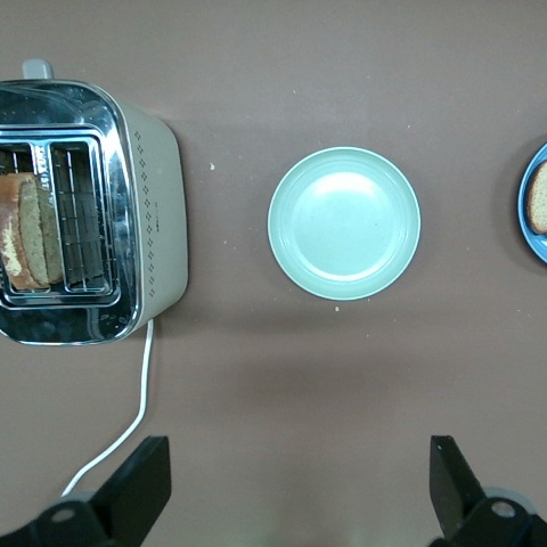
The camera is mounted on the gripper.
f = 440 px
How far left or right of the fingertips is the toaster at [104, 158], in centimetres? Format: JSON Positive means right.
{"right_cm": -19.6}
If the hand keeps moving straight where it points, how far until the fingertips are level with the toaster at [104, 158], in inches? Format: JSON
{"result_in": 9.8}
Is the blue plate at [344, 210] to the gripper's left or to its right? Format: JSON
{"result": "right"}
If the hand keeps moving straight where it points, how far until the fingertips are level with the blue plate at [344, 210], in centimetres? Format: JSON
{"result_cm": 43.3}
